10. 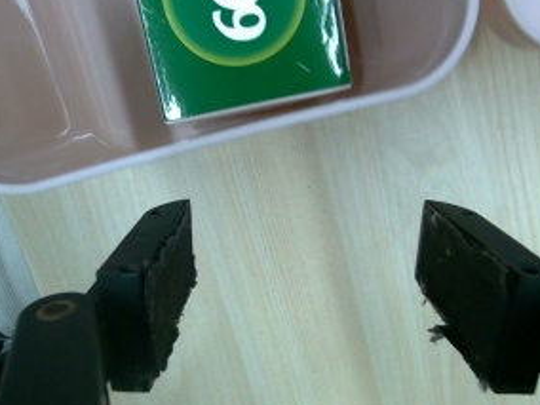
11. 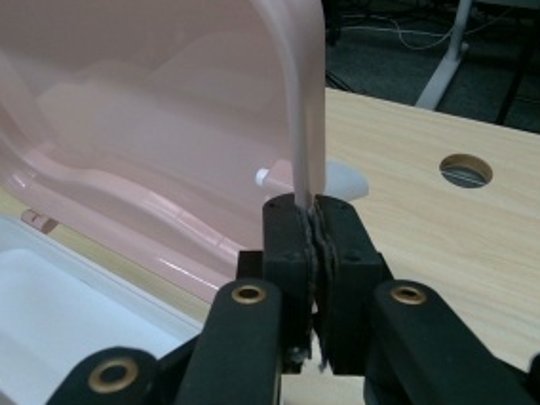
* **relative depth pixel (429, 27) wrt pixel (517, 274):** 151.1 centimeters
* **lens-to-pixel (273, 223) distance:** 9.4 centimeters
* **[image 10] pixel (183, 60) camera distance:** 15.8 centimeters
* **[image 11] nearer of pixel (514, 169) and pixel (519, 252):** pixel (519, 252)
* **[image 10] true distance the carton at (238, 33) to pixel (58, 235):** 16.9 centimeters
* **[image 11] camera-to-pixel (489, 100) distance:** 148.1 centimeters
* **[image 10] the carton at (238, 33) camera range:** 15.7 centimeters
